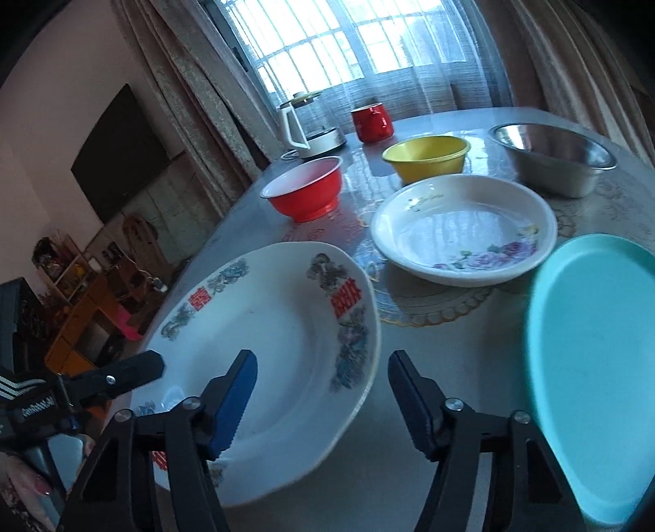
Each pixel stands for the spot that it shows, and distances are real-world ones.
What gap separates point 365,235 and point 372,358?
160 mm

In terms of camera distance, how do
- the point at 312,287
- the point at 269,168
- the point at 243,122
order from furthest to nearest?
the point at 243,122 > the point at 269,168 > the point at 312,287

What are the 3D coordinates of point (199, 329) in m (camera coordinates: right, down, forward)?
(-0.107, 0.039, 0.199)

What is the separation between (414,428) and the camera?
73mm

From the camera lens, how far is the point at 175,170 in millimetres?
1151

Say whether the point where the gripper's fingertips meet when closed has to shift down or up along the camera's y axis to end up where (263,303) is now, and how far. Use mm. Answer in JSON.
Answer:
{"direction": "up", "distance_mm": 22}

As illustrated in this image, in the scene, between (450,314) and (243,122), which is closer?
(450,314)

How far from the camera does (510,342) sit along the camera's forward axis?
0.358 feet

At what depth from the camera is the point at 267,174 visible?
0.652 m

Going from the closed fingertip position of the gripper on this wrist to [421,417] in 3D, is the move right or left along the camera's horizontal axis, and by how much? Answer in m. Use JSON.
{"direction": "right", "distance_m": 0.031}

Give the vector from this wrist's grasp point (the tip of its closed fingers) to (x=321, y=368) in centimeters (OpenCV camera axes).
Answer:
(-0.1, 0.9, 0.3)

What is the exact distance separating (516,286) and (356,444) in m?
0.139

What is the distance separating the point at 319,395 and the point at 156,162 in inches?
61.20

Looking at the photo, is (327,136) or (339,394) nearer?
(339,394)

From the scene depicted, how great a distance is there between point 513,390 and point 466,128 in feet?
1.814

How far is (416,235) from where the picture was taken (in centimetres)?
20.4

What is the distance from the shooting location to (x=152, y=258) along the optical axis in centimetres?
152.6

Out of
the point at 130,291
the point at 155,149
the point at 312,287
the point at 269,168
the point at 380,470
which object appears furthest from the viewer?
the point at 130,291

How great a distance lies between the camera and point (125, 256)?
1.572m

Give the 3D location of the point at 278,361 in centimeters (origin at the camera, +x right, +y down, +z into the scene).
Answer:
(-2.9, 5.1, 16.1)

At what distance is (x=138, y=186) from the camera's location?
1.178 meters

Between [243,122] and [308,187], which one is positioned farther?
[243,122]

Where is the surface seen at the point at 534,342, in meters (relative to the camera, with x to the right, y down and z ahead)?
(0.105, 0.028, 0.089)

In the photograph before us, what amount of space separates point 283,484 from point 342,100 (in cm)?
112.4

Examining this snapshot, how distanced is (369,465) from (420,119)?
2.568 ft

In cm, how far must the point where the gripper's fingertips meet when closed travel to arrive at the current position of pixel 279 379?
4.2

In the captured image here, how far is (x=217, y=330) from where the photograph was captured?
201 mm
